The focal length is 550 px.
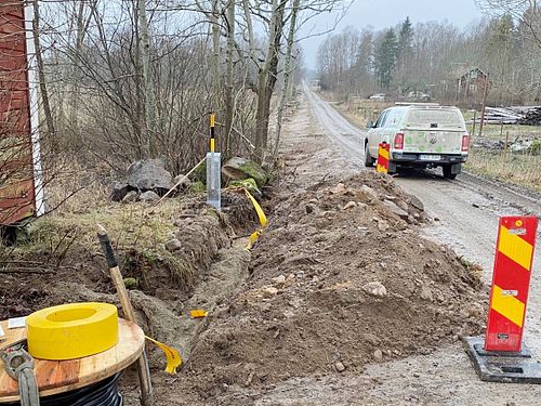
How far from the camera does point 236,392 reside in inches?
151

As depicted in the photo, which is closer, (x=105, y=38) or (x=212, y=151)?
(x=212, y=151)

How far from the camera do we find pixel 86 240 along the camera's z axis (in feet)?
22.4

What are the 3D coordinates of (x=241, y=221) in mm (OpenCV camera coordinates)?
(-556, 354, 10478)

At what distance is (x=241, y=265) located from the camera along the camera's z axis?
7944 mm

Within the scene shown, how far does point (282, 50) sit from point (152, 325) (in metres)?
13.1

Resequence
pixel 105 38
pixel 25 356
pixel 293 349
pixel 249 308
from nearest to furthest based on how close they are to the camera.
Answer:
pixel 25 356 < pixel 293 349 < pixel 249 308 < pixel 105 38

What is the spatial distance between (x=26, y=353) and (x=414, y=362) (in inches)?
113

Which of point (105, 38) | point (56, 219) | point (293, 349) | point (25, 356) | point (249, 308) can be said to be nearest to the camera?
point (25, 356)

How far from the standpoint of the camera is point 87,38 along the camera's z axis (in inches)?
499

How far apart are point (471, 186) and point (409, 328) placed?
9.57 metres

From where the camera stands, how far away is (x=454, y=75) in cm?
6547

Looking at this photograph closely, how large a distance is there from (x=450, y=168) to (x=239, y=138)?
5.59 m

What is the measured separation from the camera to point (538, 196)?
39.4ft

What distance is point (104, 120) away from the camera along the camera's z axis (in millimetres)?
13662

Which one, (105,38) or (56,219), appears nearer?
(56,219)

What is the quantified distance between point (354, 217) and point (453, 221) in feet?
7.95

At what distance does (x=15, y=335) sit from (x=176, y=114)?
10.4 metres

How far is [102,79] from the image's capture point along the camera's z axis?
40.9 ft

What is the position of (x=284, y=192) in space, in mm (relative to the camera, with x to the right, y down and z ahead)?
(306, -249, 12566)

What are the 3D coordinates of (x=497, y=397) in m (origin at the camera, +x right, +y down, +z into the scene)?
(1.52, 1.30, 3.70)

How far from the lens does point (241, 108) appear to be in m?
15.1

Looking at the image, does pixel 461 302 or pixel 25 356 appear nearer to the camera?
pixel 25 356
